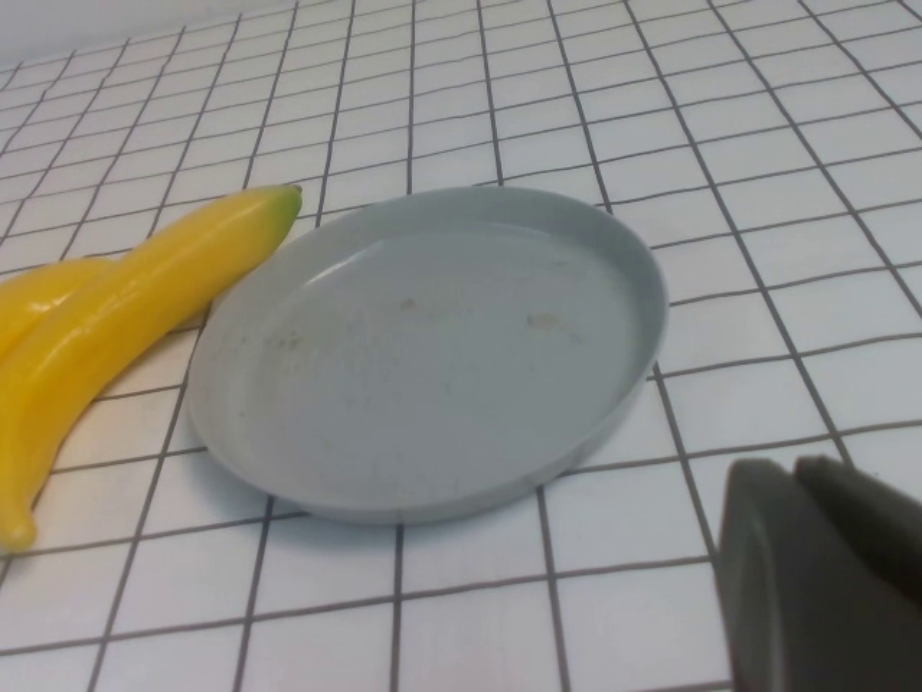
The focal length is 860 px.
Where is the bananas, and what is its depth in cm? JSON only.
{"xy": [130, 310], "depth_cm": 35.2}
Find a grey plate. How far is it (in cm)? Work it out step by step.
Pixel: (432, 346)
Endpoints: (203, 441), (658, 272)
Span in the image = √((658 - 203)² + (441 - 272)²) = 485 px
True span ≈ 17.8 cm
Depth = focal length · true span / span in the image = 860 · 17.8 / 485 = 31.6 cm
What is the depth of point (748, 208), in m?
0.377
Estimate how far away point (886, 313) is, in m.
0.315
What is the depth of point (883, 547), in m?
0.092
